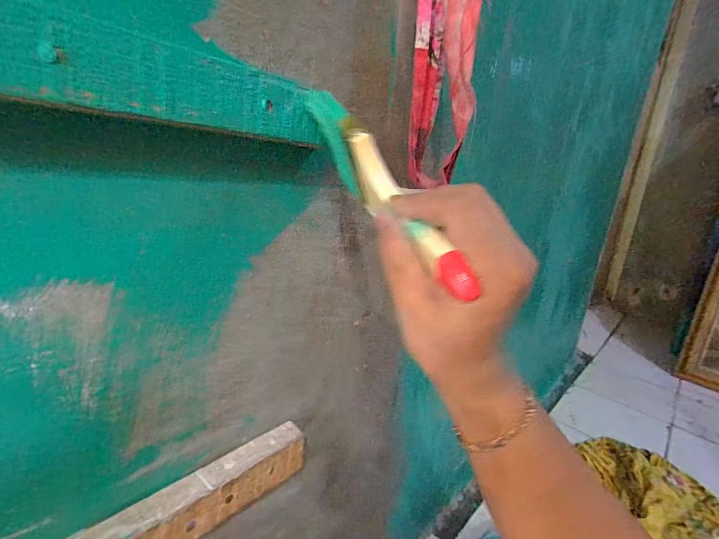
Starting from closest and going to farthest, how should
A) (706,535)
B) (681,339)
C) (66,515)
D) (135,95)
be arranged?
(135,95) < (66,515) < (706,535) < (681,339)

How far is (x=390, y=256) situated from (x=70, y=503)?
0.878 ft

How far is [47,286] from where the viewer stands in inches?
8.42

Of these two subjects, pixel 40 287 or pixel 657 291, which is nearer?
pixel 40 287

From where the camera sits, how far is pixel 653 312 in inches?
82.60

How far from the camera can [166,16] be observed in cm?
21.8

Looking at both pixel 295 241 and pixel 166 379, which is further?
pixel 295 241

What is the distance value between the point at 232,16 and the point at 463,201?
0.665ft

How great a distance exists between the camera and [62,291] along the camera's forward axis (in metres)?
0.219

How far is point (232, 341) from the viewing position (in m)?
0.319

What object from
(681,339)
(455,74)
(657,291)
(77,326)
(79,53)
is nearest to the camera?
(79,53)

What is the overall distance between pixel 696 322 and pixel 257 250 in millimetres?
2231

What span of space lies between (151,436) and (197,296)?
11.0 cm

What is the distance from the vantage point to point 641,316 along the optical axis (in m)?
2.163

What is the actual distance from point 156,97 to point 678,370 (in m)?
2.465

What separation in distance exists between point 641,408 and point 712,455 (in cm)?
21.2

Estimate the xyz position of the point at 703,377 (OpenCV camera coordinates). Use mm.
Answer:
(1589, 500, 1755)

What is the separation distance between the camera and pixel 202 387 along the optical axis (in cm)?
30.8

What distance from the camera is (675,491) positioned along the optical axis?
0.896m

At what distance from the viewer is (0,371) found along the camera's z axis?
0.207 metres

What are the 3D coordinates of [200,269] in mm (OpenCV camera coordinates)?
(-116, 0, 278)

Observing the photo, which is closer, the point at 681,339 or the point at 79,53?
the point at 79,53

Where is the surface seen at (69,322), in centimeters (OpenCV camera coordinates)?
(-17.2, 3.2, 22.5)
